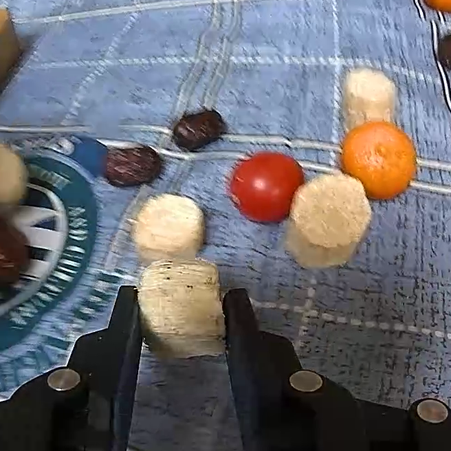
<question>If only the right half of the picture were kept, would the dark date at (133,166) be cropped out?</question>
<answer>Yes</answer>
<question>Bucketing x into two bins where bin 0 is the right half, which does the dark date fall in, column 0 or column 1?</question>
<answer>Column 1</answer>
<question>If the pale beige chunk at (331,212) tows the tomato at (262,188) behind it, which way is the pair heading in the image, right or left?</question>
<answer>Right</answer>
<question>To protect a centred gripper from the pale beige chunk, on which side should a bumper pad go, left or right?</question>
<answer>Right</answer>
